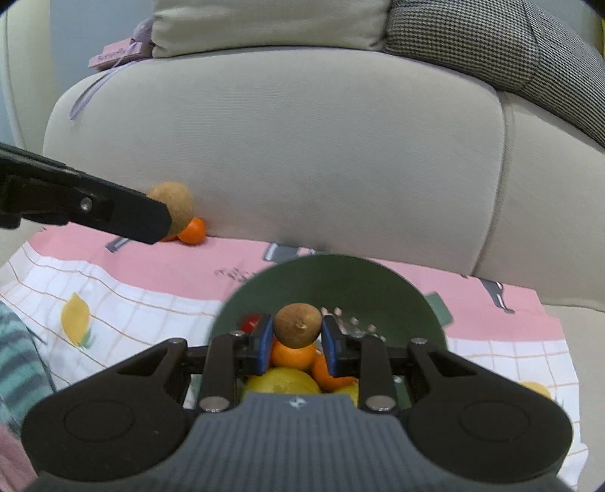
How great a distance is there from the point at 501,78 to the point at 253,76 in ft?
1.118

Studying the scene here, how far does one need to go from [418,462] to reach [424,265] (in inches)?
14.00

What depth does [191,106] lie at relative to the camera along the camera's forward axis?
1.135 ft

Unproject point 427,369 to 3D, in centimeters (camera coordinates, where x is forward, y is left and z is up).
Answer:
(7.2, -3.8, -3.1)

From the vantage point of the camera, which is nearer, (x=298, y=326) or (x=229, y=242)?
(x=298, y=326)

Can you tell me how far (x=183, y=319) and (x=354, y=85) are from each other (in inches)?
13.09

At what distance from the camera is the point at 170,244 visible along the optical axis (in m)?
0.383

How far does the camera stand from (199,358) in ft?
0.295

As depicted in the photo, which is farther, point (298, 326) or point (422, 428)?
point (298, 326)

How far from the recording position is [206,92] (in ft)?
1.103

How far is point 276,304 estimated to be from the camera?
277 millimetres

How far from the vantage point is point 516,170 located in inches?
10.76

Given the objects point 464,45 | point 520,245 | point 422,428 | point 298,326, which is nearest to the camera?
point 422,428

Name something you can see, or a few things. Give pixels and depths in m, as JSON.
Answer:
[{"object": "green bowl", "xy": [340, 280], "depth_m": 0.261}, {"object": "yellow fruit", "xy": [282, 382], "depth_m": 0.211}]

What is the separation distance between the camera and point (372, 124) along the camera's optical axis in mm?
305

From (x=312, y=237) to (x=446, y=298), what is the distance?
18.8 centimetres

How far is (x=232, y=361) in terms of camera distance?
0.267ft

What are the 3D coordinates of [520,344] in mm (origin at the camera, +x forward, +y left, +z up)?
(242, -258, -94)
